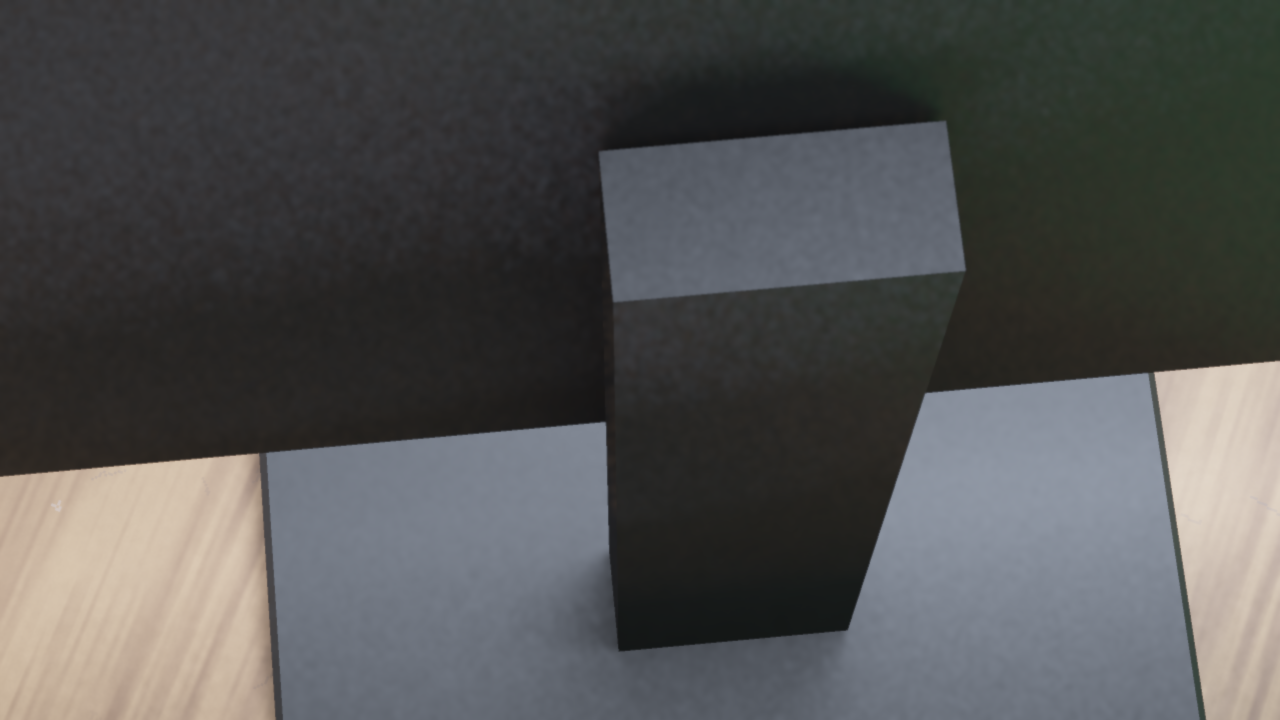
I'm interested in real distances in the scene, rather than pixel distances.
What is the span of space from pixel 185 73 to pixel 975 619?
0.34 metres

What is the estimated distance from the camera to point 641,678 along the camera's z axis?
2.421 ft

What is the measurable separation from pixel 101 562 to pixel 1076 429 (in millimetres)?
240

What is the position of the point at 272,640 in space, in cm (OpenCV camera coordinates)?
(-8.8, 6.7, 74.2)

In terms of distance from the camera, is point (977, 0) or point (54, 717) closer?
point (977, 0)

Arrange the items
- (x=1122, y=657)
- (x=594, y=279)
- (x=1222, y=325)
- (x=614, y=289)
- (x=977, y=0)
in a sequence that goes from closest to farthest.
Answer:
(x=977, y=0) < (x=614, y=289) < (x=594, y=279) < (x=1222, y=325) < (x=1122, y=657)

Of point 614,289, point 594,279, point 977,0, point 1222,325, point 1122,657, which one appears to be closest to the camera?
point 977,0

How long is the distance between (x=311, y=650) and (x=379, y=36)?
0.32 meters

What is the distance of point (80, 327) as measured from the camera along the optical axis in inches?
21.75

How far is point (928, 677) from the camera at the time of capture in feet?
2.42

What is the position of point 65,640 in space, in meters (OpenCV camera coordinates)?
(-0.139, 0.068, 0.750)

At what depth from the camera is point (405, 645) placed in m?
0.74

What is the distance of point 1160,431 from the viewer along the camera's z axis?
757 millimetres

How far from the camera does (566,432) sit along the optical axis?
755mm

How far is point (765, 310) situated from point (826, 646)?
0.853ft

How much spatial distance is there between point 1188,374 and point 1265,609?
6.2cm

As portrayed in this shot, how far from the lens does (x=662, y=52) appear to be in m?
0.46

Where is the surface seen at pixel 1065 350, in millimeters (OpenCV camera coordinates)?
(86, -2, 626)

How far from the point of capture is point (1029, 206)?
538 mm

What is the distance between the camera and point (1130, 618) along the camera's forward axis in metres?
0.74

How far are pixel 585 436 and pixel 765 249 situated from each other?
0.28 metres

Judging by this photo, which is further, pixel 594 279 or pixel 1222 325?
pixel 1222 325
